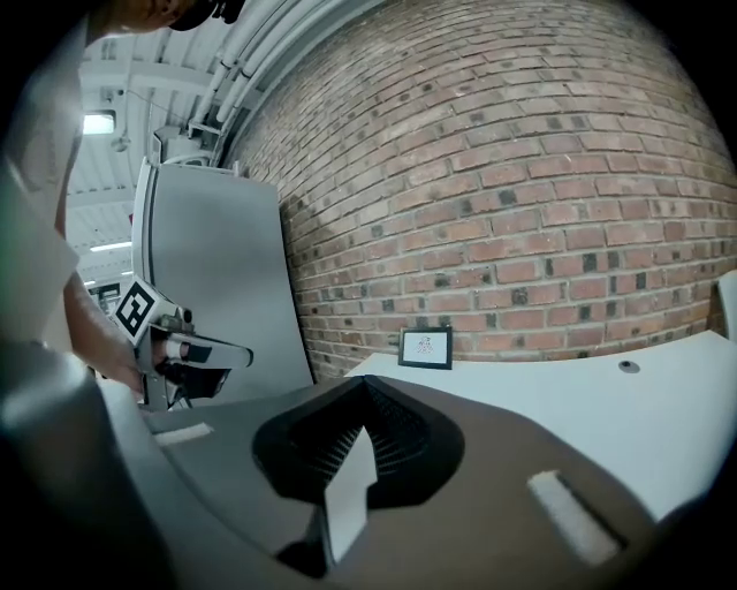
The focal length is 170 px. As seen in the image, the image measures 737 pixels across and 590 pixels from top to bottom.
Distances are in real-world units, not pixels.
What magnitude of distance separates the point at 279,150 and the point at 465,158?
93.4 centimetres

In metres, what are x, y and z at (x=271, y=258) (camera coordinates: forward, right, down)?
(0.644, -0.392, -0.137)

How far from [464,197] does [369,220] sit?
11.18 inches

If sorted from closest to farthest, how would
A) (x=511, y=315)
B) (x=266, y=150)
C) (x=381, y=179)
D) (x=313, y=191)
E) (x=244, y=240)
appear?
(x=511, y=315), (x=381, y=179), (x=244, y=240), (x=313, y=191), (x=266, y=150)

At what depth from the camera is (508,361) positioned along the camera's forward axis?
368 millimetres

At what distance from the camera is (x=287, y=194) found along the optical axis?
0.74 m

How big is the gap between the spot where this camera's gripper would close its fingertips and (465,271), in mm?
403

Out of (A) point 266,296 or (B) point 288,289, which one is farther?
(B) point 288,289

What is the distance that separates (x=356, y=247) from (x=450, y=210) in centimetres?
31.1

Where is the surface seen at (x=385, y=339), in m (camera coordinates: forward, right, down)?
(0.571, 0.057, 0.158)

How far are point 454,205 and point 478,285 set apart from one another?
20.9 cm

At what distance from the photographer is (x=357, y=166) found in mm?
509

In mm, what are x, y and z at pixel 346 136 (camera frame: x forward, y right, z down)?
(508, -81, -570)

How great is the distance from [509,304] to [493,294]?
0.05 m

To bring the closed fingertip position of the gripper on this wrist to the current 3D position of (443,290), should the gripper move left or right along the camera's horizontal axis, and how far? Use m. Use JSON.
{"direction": "right", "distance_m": 0.209}

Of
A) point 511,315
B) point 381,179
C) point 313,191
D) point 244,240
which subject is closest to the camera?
point 511,315

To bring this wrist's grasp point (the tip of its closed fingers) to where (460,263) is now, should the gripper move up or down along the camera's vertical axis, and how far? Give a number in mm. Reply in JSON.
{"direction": "up", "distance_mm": 127}

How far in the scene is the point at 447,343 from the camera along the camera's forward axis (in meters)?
0.43

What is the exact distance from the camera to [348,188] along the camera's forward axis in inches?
21.45

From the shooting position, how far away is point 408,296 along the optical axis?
50.1cm

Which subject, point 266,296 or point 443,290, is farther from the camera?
point 266,296

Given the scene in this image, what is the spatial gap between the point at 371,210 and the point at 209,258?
1.822 feet

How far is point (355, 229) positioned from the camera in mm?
560

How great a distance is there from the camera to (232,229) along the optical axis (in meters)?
0.51

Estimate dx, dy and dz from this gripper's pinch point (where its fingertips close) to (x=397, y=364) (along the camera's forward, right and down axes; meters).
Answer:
(0.380, 0.095, 0.160)

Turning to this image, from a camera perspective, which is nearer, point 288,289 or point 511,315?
point 511,315

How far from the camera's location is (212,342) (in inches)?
6.28
